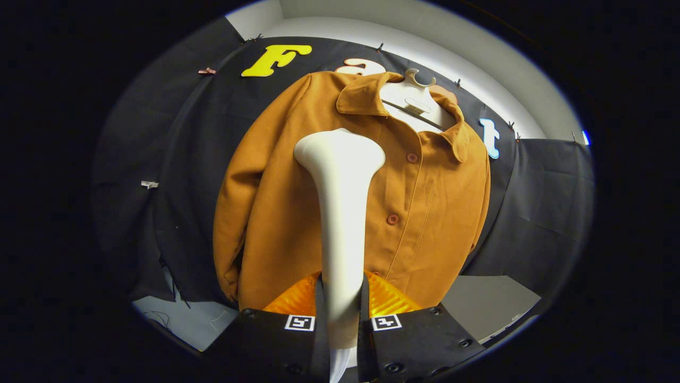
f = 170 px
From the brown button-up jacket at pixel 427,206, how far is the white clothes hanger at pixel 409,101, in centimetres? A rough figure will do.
19
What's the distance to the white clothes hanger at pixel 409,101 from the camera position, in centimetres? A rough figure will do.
22
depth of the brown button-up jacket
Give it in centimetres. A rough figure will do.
23
